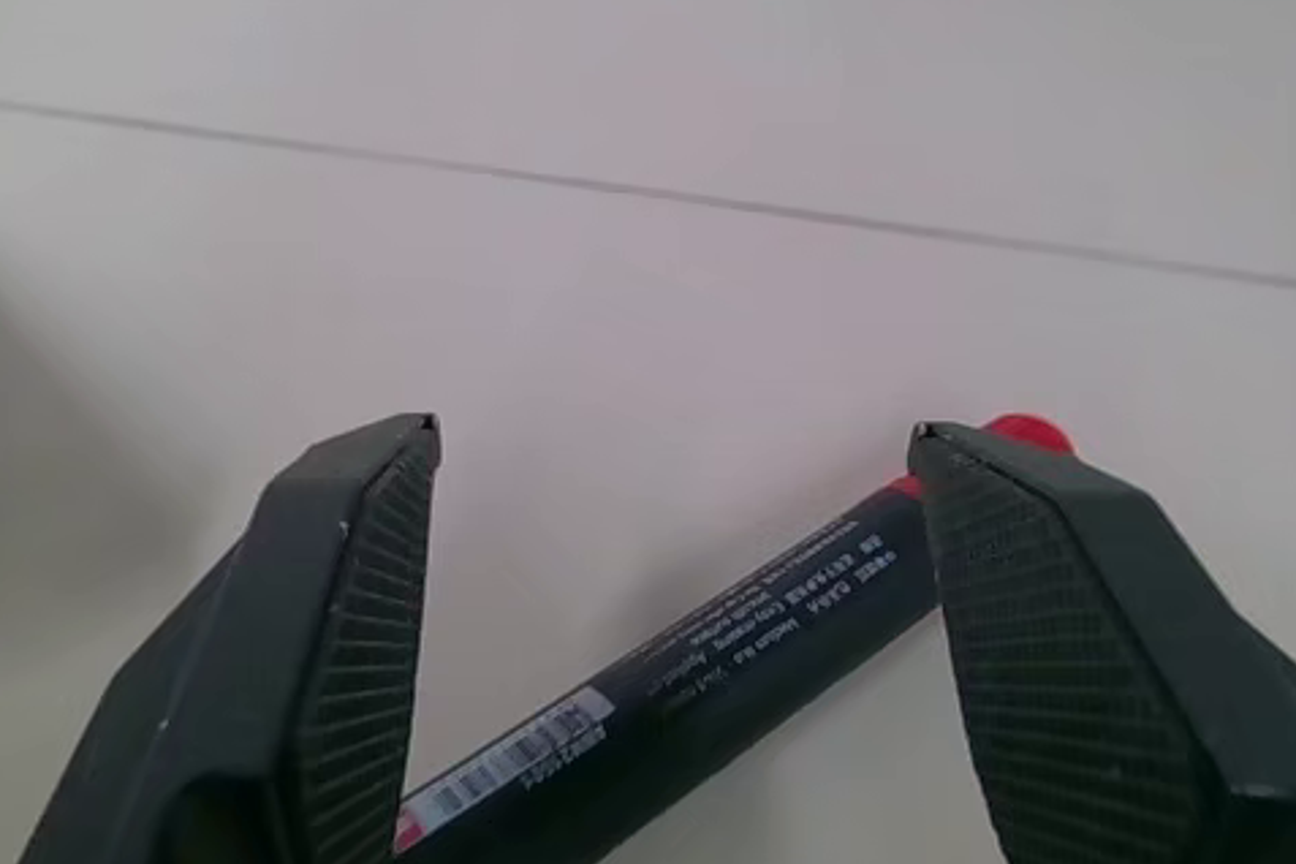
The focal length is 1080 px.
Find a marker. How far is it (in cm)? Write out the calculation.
Location: (688, 707)
Opposite edges: (593, 676), (684, 795)
Size in pixels = sqrt((684 - 593)^2 + (795 - 676)^2) = 150 px
Physical size ≈ 1.7 cm
Distance = focal length * physical size / size in pixels = 1080 * 1.7 / 150 = 12.2 cm
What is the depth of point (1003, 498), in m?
0.082
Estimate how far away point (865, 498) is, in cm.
16.2
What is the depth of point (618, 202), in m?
0.213
